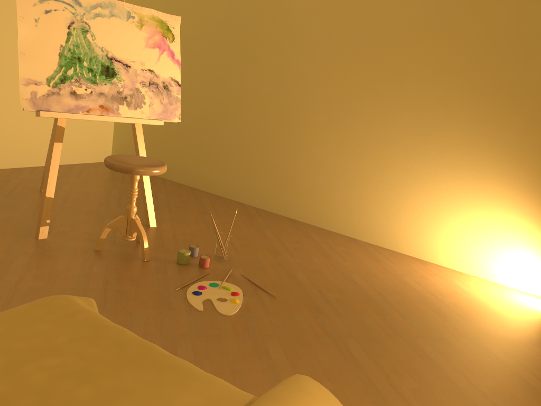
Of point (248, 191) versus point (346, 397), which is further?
point (248, 191)

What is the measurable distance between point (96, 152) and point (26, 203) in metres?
1.71

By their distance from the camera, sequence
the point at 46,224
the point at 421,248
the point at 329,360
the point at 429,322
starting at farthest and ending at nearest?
1. the point at 421,248
2. the point at 46,224
3. the point at 429,322
4. the point at 329,360

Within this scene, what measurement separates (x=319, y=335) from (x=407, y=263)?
1.48m

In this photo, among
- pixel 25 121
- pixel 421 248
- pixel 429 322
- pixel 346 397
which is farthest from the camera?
pixel 25 121

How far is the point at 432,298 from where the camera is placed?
2.89 metres

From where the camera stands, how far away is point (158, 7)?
4553 millimetres

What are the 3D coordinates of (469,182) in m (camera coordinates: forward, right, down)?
(3.37, 1.44, -0.15)

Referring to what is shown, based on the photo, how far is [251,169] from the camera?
14.0ft

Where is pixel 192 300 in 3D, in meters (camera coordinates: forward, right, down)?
(2.33, -0.39, 0.48)

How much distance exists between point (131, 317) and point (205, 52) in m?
2.96

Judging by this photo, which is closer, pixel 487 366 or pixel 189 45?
pixel 487 366

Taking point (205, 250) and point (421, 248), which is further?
point (421, 248)

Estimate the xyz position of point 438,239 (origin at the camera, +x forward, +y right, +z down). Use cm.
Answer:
(353, 127, 28)

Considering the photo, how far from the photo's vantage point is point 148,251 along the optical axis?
2.72 m

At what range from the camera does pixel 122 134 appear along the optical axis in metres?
5.02

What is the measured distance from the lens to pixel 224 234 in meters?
2.95

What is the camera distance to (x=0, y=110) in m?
3.97

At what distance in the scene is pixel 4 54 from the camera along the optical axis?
153 inches

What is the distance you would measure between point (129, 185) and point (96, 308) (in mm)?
3017

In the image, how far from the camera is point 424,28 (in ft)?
11.1

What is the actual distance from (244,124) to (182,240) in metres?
1.52

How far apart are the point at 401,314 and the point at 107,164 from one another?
5.95 feet
